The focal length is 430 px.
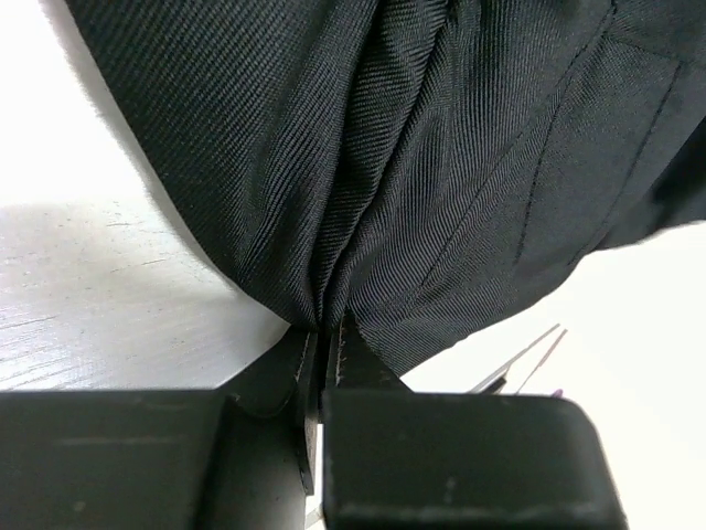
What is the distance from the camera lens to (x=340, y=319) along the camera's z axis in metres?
0.128

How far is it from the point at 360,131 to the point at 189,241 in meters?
0.050

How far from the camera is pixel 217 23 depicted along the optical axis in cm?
7.4

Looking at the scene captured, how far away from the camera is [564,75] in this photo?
0.497 feet

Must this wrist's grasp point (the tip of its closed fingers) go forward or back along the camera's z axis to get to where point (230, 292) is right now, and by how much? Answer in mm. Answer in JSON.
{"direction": "back", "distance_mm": 33}

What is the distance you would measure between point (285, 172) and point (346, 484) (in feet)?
0.270

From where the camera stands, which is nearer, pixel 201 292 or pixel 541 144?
pixel 201 292

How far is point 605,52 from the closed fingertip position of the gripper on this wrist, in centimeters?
14.2

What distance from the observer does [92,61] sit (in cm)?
6.7

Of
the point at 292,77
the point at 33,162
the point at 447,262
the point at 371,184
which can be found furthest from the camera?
the point at 447,262

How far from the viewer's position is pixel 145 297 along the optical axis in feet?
0.322

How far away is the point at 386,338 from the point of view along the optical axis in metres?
0.167

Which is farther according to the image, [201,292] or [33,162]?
[201,292]

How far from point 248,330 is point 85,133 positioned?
74 mm

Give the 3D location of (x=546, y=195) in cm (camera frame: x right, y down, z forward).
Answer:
(8.9, -3.2, 18.9)

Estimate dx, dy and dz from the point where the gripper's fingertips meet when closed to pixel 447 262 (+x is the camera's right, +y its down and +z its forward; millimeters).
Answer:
(44, -19, 13)

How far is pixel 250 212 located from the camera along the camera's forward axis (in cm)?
10.2

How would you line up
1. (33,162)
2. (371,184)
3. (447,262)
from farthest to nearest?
(447,262), (371,184), (33,162)

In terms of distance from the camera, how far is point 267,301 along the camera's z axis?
11.8cm

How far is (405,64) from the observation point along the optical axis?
0.104m

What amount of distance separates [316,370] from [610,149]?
18.7 centimetres

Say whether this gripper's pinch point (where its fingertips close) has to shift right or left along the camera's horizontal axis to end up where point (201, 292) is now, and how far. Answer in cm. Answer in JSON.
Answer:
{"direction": "left", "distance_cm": 3.1}

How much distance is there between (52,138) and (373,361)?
72 mm

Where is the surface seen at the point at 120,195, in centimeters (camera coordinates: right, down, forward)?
(-4.2, -1.4, 8.1)

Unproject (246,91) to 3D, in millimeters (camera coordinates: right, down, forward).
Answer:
(-19, -35, 84)

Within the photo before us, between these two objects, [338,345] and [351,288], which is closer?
[338,345]

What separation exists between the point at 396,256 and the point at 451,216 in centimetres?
2.5
